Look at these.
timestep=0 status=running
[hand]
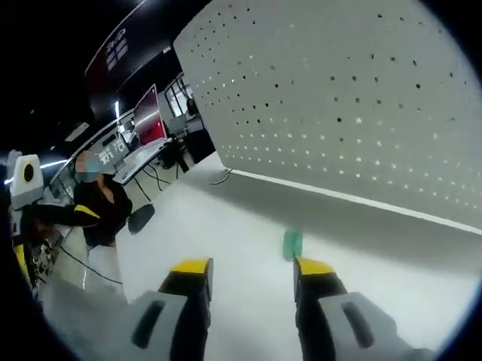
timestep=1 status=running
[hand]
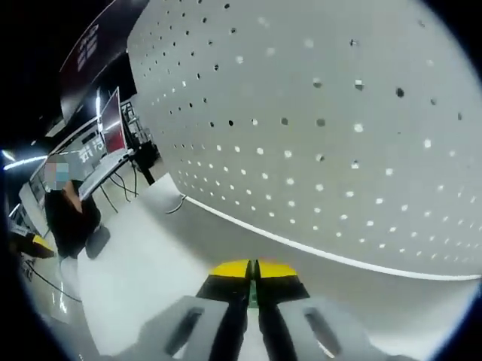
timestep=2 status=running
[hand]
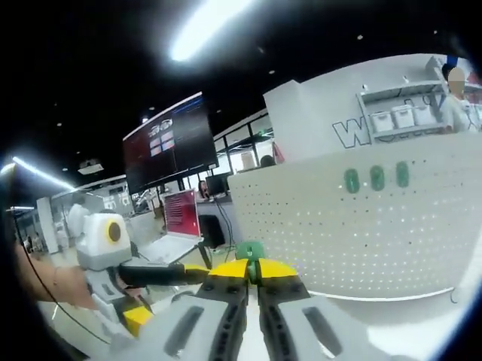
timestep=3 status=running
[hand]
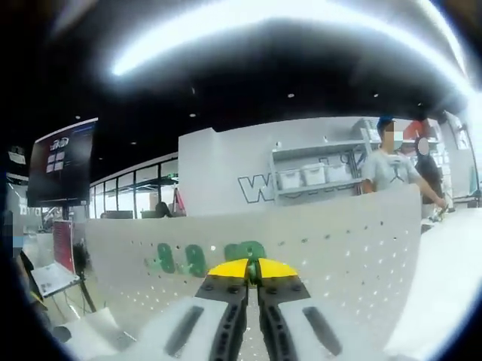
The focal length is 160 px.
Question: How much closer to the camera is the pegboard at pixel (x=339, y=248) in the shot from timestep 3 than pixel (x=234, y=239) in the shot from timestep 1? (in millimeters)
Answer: 72 millimeters

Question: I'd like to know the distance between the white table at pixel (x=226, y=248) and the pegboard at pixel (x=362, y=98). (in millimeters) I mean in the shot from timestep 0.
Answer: About 266 millimeters

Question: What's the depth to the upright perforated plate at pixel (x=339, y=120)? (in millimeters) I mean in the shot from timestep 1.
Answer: About 81 millimeters

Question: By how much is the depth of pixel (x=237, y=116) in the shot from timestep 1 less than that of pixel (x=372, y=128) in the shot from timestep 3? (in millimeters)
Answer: 1844 millimeters

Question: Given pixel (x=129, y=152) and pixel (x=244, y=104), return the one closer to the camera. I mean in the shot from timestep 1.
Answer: Pixel (x=244, y=104)

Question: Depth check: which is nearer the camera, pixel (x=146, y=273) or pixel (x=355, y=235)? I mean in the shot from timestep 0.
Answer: Pixel (x=355, y=235)

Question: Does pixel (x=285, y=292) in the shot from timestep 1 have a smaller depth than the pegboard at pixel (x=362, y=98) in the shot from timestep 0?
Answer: Yes

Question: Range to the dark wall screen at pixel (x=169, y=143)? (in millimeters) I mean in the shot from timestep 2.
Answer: About 650 millimeters

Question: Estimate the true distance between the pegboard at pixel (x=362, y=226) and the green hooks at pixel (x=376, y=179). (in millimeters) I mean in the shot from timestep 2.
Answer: About 97 millimeters

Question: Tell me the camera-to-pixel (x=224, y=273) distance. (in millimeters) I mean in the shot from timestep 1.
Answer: About 81 millimeters

